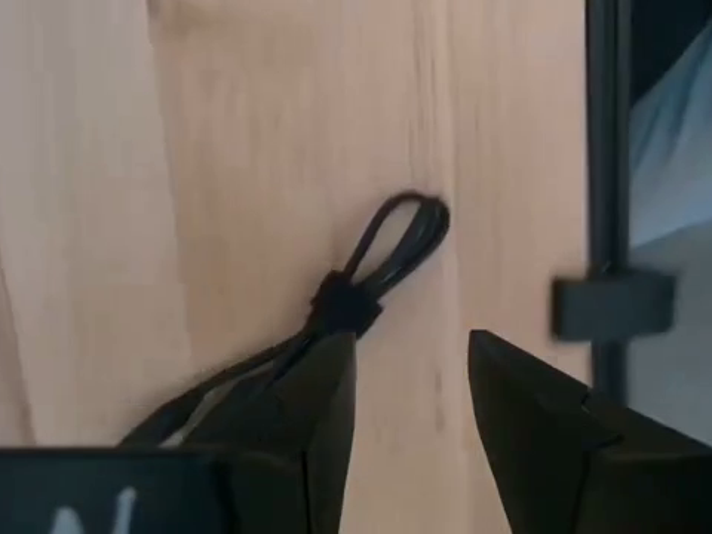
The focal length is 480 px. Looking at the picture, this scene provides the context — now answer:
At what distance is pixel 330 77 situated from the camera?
0.499 feet

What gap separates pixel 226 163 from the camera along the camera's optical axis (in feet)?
0.48

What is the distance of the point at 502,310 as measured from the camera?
7.09 inches

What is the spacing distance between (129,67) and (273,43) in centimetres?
4.1

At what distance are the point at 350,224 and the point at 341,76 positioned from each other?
4.7 cm

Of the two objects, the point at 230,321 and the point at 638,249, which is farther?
the point at 638,249

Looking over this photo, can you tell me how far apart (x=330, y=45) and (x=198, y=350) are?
0.10m

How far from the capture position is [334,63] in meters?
0.15

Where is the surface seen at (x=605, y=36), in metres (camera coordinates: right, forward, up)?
(0.095, 0.178, 0.087)

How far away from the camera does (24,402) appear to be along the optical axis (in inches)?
5.51

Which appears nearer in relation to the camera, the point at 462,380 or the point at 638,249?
the point at 462,380

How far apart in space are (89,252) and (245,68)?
0.07 meters

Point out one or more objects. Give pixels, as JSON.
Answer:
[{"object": "tie", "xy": [337, 309]}]

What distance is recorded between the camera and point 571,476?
0.206 ft

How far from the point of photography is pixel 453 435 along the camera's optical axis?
0.18m

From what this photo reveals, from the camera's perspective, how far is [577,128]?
0.18 meters

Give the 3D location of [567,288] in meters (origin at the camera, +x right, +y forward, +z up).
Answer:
(0.081, 0.181, -0.008)

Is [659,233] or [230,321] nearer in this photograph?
[230,321]
